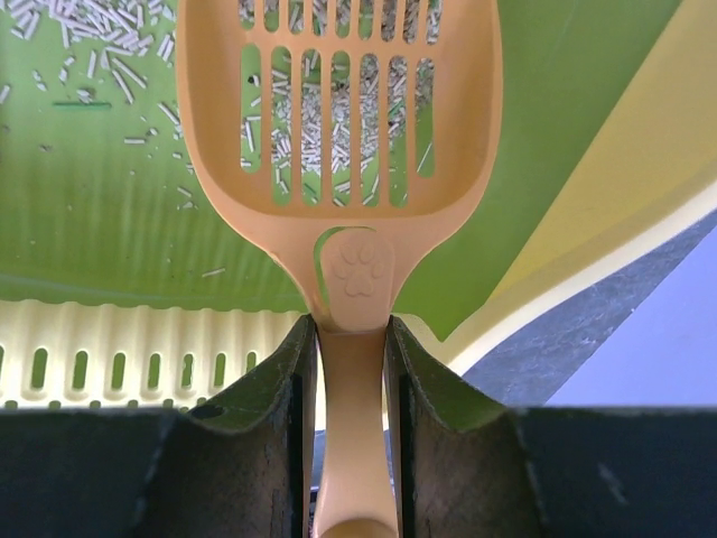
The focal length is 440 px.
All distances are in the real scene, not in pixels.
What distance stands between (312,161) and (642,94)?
0.14 m

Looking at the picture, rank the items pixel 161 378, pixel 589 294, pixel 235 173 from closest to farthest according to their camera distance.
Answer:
pixel 235 173
pixel 161 378
pixel 589 294

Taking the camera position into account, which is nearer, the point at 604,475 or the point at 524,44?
the point at 604,475

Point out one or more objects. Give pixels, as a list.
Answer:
- orange slotted scoop (336,135)

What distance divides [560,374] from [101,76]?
453mm

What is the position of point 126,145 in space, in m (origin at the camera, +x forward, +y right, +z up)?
(0.188, -0.100, 0.054)

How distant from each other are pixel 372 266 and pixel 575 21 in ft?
0.41

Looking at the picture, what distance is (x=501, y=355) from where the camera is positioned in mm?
390

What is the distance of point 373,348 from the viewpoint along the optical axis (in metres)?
0.14

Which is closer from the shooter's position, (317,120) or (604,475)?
(604,475)

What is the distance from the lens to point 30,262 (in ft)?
0.68

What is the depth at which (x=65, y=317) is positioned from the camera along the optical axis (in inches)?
5.92

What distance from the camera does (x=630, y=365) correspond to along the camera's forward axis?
1.434 ft

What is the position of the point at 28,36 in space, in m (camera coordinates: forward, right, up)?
(0.155, -0.117, 0.083)

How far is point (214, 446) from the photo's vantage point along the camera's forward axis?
0.144ft

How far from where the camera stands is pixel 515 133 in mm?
187

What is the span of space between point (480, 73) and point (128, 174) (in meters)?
0.15

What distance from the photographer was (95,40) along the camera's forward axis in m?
0.16
